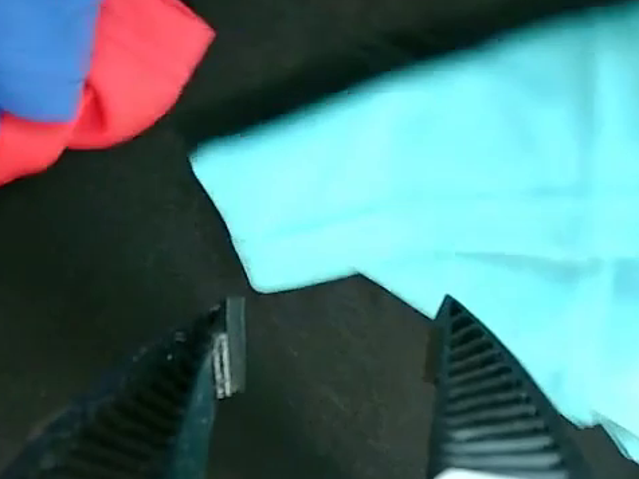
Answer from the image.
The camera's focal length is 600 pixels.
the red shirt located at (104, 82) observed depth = 6.7 inches
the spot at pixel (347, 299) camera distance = 8.8 inches
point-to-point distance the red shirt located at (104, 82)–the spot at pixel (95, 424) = 4.4 inches
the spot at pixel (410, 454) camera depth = 10.0 inches
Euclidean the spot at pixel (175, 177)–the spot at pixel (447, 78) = 3.6 inches
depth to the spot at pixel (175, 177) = 7.7 inches
